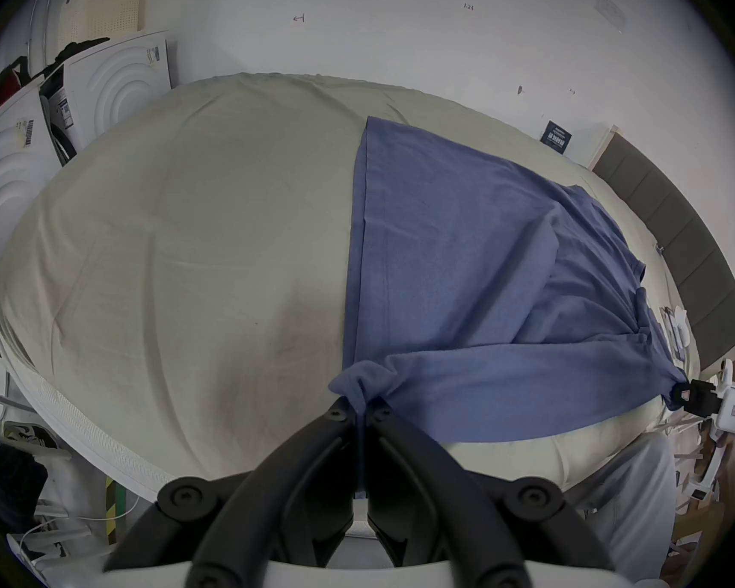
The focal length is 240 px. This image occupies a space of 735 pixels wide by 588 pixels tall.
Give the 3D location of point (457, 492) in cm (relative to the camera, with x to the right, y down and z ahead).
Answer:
(2.3, 5.0, 4.5)

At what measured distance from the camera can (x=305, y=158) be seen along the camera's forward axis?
26.0cm

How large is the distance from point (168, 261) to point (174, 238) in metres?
0.026

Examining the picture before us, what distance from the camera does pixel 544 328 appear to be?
0.577 feet

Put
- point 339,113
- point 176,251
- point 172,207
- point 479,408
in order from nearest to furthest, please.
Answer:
point 479,408 → point 176,251 → point 172,207 → point 339,113

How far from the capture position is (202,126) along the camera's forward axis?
29.5cm

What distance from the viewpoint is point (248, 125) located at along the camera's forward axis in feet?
0.991

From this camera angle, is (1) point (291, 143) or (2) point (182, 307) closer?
(2) point (182, 307)

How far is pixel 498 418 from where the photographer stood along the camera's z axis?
140 mm

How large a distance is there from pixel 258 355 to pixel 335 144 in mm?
287

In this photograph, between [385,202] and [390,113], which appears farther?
[390,113]

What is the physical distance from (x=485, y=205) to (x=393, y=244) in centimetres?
15.9

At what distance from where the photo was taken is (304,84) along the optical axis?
0.515m

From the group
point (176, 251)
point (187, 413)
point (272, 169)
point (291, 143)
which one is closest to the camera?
point (187, 413)

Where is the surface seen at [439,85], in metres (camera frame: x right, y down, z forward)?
(0.314, -0.878, 0.747)

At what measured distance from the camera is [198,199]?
0.198 meters

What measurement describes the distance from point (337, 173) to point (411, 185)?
0.276 ft

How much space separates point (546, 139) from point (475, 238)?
1239mm

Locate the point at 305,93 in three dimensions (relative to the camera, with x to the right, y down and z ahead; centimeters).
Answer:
(-14.5, -48.2, 44.1)

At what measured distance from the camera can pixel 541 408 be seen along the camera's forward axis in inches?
5.70

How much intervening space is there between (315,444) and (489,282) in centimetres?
19.4

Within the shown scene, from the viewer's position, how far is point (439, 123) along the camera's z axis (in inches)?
17.40
